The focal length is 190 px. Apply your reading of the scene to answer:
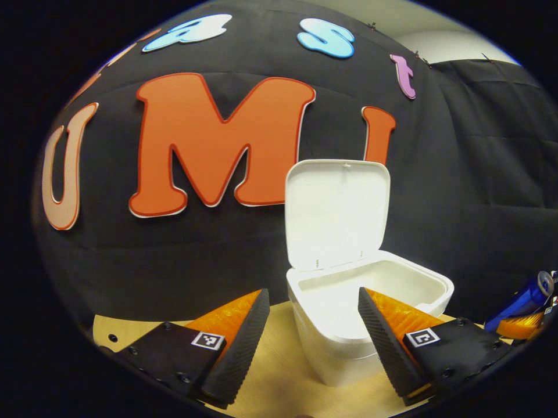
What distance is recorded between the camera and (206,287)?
1.145ft

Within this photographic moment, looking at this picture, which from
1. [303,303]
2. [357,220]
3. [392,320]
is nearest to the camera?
[392,320]

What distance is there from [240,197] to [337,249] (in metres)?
0.202

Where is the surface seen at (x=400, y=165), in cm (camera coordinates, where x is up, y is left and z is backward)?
(16.8, -38.5, -49.4)

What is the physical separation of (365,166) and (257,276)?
1.107 ft

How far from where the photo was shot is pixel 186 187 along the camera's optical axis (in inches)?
11.68

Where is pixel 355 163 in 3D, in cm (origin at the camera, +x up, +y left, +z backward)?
(8.3, -11.8, -26.7)

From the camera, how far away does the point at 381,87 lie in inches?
15.84

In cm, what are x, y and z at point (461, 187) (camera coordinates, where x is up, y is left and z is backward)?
(12.8, -85.5, -55.7)

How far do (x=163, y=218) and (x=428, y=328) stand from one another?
14.56 inches

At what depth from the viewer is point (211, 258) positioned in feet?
1.115

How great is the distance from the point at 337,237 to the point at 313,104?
316mm

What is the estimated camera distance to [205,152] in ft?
0.939

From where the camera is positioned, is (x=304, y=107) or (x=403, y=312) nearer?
(x=403, y=312)

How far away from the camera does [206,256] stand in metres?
0.335

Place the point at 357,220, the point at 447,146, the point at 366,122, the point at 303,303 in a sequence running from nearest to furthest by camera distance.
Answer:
the point at 303,303, the point at 357,220, the point at 366,122, the point at 447,146

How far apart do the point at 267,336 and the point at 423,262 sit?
0.727 metres

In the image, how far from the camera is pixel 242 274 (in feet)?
1.228

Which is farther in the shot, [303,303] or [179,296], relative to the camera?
[179,296]

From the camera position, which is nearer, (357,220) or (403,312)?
(403,312)

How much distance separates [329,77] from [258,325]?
0.520m

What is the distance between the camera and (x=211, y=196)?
31.4 cm

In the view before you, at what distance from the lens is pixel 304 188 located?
269 millimetres
